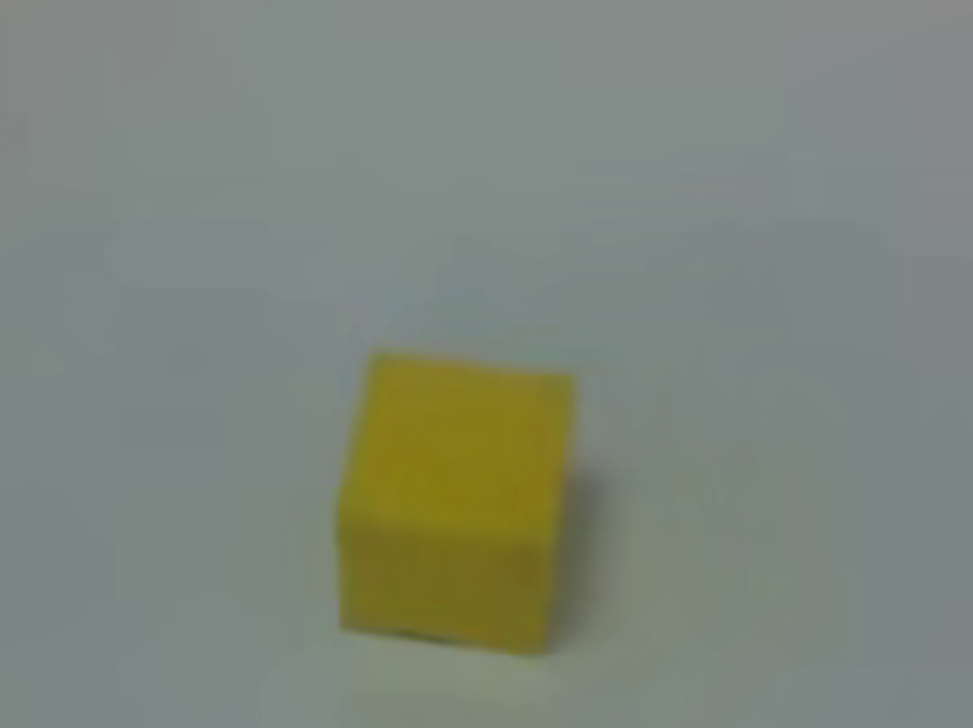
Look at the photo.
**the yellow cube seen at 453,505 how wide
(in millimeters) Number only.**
40

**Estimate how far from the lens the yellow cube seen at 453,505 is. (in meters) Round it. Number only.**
0.39

